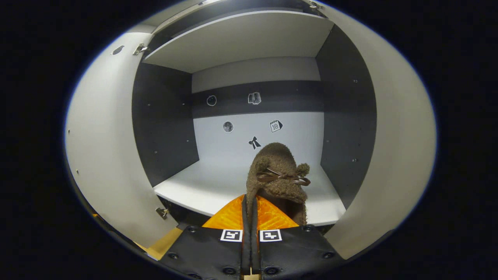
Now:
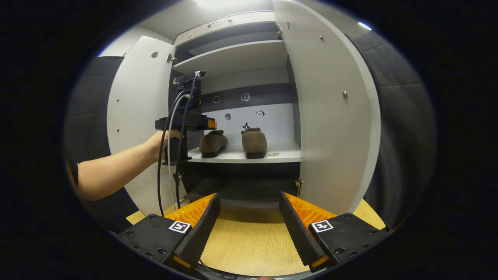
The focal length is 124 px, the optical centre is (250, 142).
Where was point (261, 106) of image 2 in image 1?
[277, 113]
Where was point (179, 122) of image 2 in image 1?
moved
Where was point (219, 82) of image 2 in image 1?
[216, 75]
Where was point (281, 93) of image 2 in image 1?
[308, 96]
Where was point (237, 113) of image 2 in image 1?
[241, 122]
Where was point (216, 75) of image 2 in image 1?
[213, 65]
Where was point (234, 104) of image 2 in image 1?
[237, 108]
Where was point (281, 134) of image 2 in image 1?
[304, 156]
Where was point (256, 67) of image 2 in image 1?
[272, 54]
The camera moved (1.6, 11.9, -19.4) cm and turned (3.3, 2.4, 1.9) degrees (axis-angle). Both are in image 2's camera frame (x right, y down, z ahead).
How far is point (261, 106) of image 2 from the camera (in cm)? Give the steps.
In image 1: (277, 113)
Lens distortion: too large to triangulate
Depth by eye ~ 58.6 cm
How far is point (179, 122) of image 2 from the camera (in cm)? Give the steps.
In image 1: it moved, so can't triangulate
Depth by eye ~ 22.1 cm
